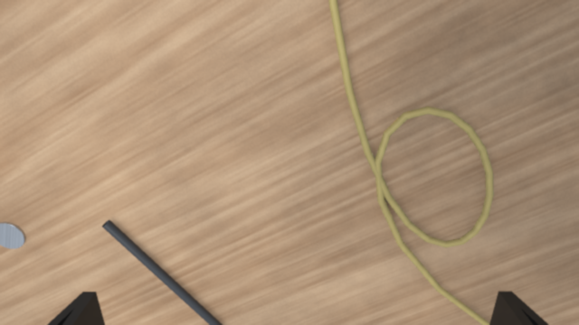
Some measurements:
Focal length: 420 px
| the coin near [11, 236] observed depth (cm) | 24.7 |
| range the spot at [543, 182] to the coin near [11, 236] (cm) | 30.0 |
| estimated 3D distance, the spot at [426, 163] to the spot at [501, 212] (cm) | 5.5 |
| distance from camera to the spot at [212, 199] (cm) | 23.6 |
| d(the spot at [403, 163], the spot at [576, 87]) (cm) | 8.8 |
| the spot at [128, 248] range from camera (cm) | 24.5 |
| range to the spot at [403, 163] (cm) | 22.3 |
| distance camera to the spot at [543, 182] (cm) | 22.7 |
